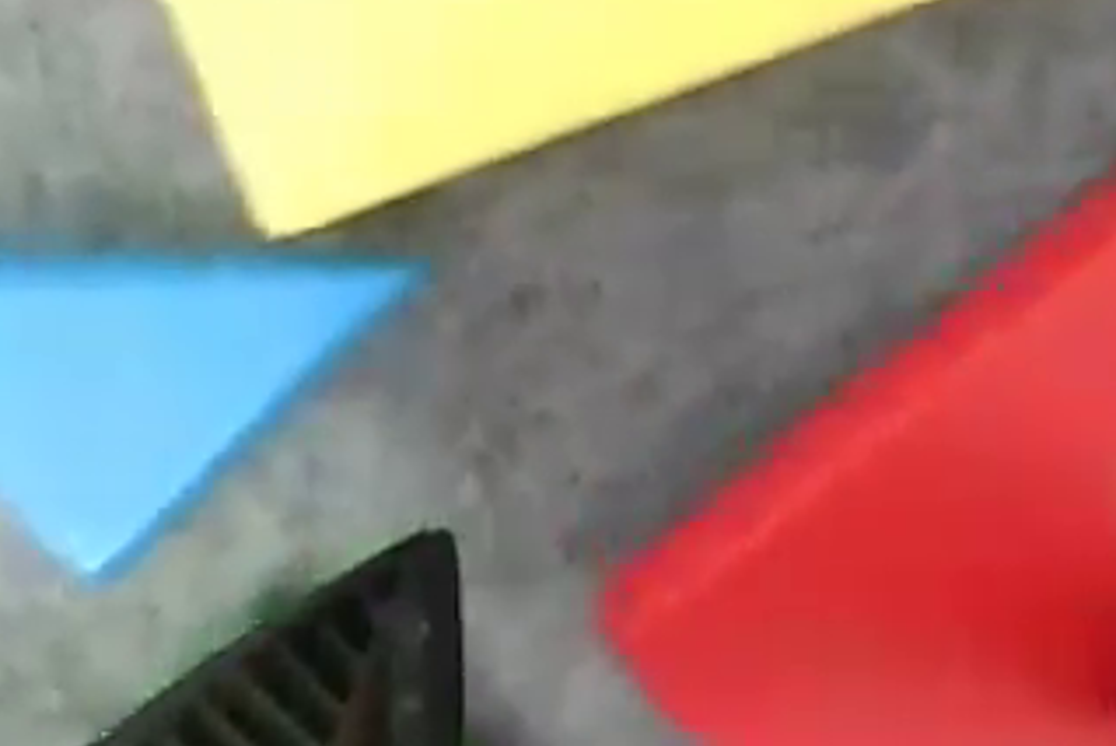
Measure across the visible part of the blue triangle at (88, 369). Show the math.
True size ≈ 2.3 cm
Opposite edges: (83, 572), (91, 253)
Apparent size = √((91 − 83)² + (572 − 253)²) = 319 px
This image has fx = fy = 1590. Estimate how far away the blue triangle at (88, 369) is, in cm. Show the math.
Distance = focal length × true size ÷ apparent size = 1590 × 2.3 ÷ 319 = 11.5 cm
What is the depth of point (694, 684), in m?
0.12
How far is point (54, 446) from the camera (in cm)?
11.5
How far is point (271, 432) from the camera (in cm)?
12.1
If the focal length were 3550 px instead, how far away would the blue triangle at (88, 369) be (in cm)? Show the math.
Distance = focal length × true size ÷ apparent size = 3550 × 2.3 ÷ 319 = 25.6 cm
